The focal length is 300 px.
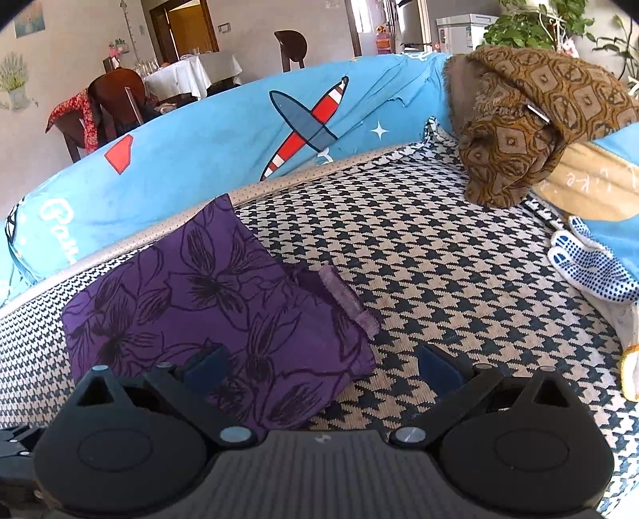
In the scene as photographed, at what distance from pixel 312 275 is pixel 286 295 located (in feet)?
0.126

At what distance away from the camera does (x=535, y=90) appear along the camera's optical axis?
0.185 m

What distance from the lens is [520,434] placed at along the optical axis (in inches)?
1.82

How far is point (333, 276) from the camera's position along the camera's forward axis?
23.4 centimetres

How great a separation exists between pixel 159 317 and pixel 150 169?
0.979ft

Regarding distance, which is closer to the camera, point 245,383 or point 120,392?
point 120,392

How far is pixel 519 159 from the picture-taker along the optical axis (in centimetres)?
23.6

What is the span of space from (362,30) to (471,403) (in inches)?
171.61

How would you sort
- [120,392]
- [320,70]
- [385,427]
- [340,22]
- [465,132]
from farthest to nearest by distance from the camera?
[340,22] → [320,70] → [465,132] → [385,427] → [120,392]

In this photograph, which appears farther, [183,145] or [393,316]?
[183,145]

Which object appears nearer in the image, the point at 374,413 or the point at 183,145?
the point at 374,413

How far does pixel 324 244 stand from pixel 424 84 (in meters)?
0.340

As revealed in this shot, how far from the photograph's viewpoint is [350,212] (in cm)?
34.7

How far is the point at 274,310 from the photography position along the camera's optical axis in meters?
0.214

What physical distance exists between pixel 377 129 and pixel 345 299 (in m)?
0.338

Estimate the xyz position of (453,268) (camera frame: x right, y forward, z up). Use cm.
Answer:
(12.1, 25.5, 0.8)

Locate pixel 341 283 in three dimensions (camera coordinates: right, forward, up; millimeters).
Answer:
(15, 231, -5)

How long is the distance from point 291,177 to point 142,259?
0.250 m

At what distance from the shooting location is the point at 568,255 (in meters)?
0.221

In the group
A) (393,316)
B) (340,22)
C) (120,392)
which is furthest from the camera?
(340,22)

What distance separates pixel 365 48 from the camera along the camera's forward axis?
3.063 metres

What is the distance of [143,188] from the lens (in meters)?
0.399

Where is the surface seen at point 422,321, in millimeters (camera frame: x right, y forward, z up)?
(79, 224, -36)
